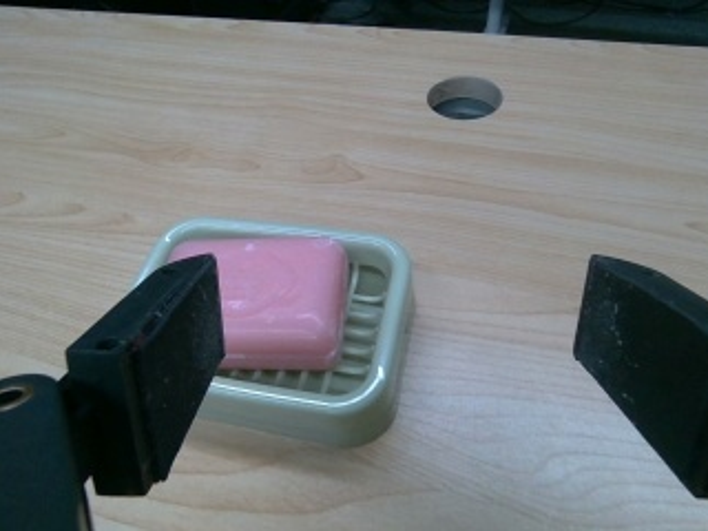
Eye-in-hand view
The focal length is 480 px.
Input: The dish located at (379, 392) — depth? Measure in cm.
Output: Approximately 17.4 cm.
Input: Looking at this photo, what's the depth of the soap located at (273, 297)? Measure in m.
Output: Approximately 0.186 m.
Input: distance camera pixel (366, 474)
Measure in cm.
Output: Approximately 18.6 cm.
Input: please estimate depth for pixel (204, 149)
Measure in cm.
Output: Approximately 32.1 cm.
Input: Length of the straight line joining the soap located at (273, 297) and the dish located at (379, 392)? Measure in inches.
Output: Approximately 2.1 in.
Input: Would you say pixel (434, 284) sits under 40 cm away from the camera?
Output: Yes.
